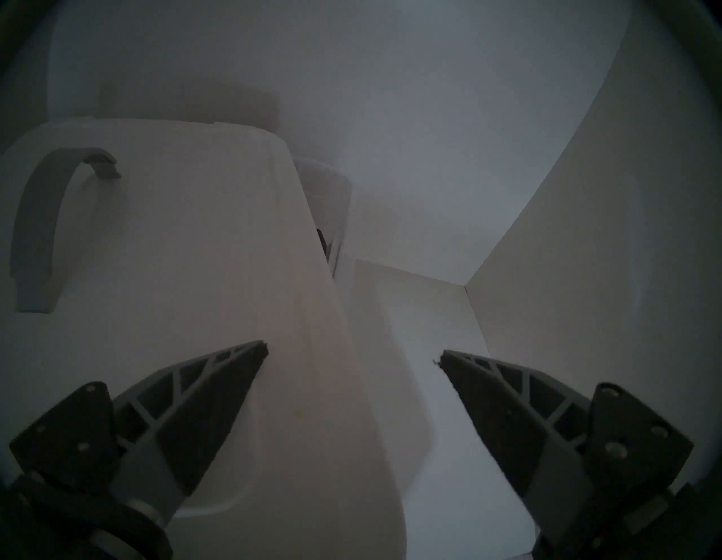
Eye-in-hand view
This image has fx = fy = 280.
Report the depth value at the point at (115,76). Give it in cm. Estimated at 34.0 cm.
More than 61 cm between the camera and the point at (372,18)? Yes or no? no
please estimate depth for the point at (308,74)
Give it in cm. About 36.9 cm from the camera.
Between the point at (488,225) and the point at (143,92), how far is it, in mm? It comes to 669 mm.
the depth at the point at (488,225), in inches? 21.1 in.
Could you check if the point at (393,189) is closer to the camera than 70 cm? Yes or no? yes
